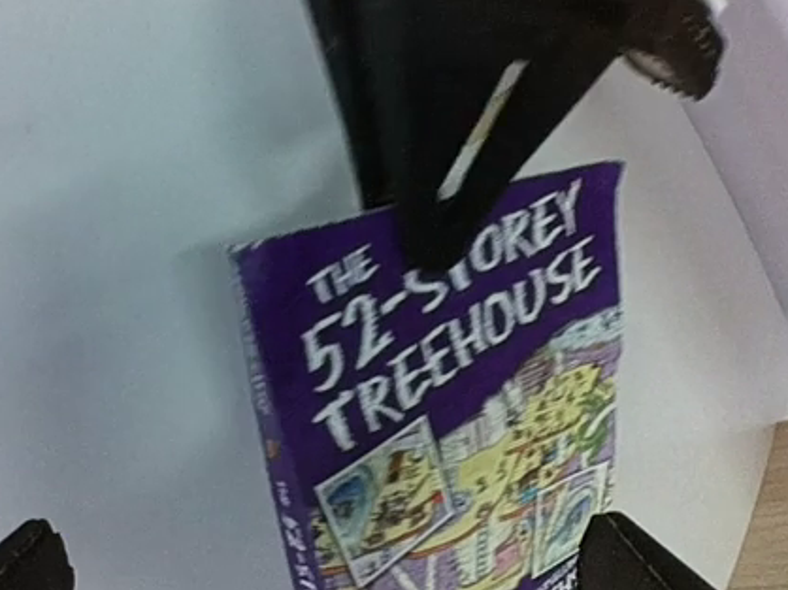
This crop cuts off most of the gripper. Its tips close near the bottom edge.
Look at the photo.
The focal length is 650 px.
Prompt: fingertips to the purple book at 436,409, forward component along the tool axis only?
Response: About 3.0 inches.

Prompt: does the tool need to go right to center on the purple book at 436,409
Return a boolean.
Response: True

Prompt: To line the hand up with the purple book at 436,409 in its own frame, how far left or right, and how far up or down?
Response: 1.3 inches to the right, 1.4 inches down.

